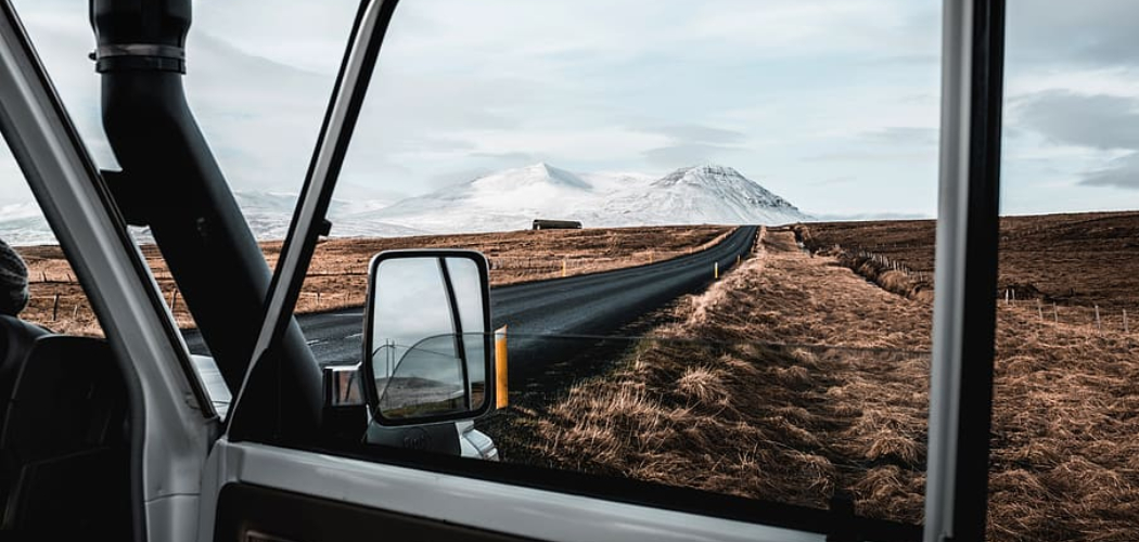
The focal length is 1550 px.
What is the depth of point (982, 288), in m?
1.643
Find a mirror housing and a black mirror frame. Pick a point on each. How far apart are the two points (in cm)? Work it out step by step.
Mirror housing: at (427, 338), depth ≈ 228.4 cm
Black mirror frame: at (368, 337), depth ≈ 217.2 cm
Difference in the image plane ≈ 7.3 cm
Depth difference = 228.4 - 217.2 = 11.2 cm
Total distance = √(difference in the image plane² + depth difference²) = √(7.3² + 11.2²) = 13.4 cm
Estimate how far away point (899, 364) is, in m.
1.761
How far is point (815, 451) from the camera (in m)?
1.924
